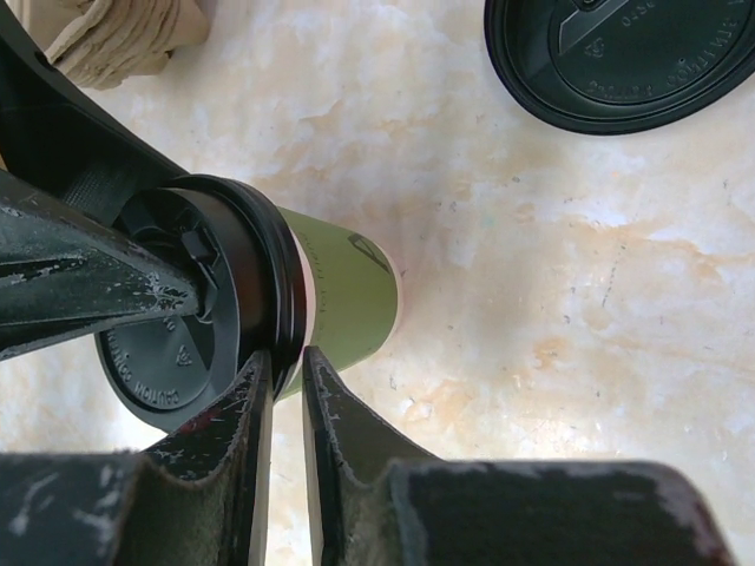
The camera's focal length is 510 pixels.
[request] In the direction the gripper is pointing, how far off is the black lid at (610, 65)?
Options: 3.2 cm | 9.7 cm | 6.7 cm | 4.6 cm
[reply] 9.7 cm
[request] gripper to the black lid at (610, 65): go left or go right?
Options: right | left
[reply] right
